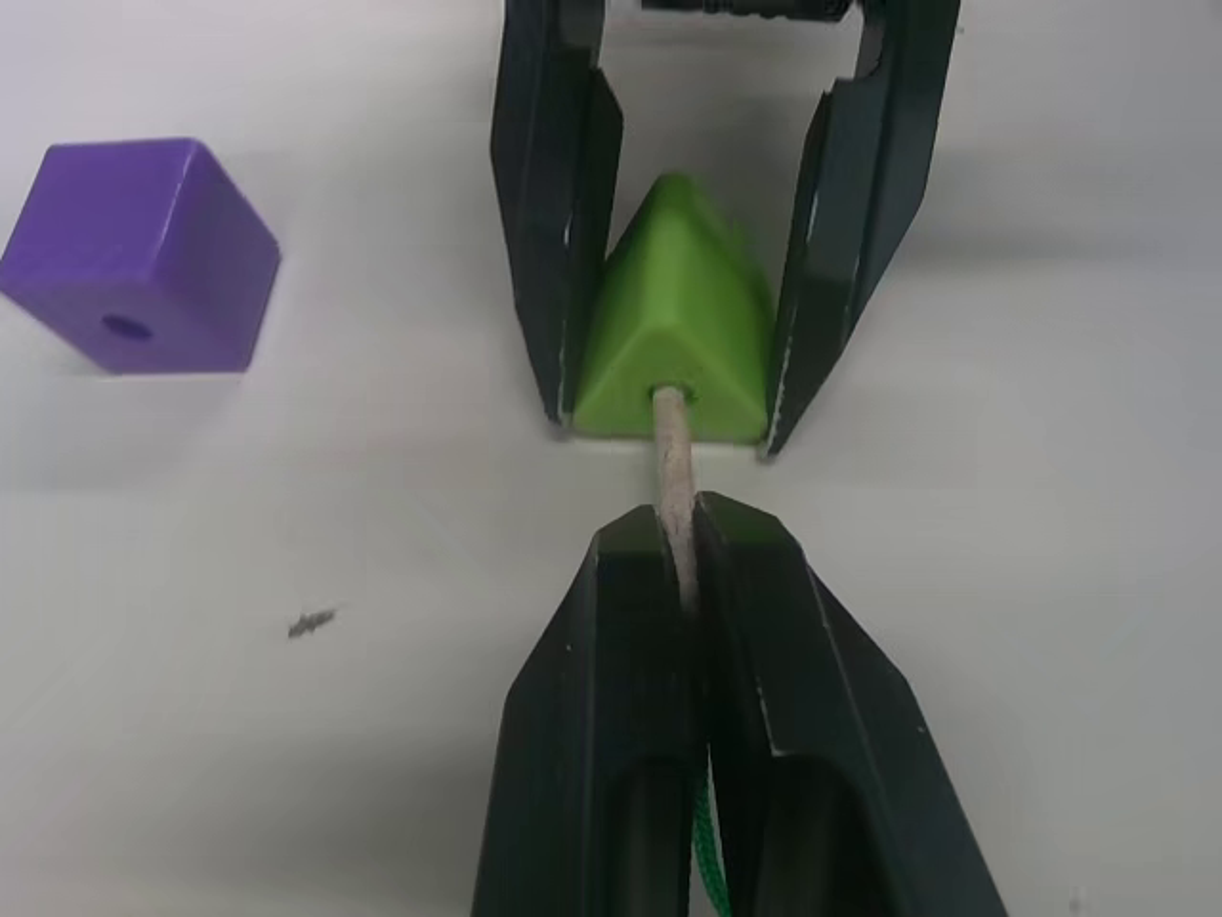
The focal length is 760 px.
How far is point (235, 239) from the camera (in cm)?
13.2
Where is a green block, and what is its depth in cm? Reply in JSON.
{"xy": [684, 304], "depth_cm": 10.6}
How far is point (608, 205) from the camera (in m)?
0.117
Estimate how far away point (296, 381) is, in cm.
13.6
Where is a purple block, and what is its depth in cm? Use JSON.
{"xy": [138, 253], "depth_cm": 11.4}
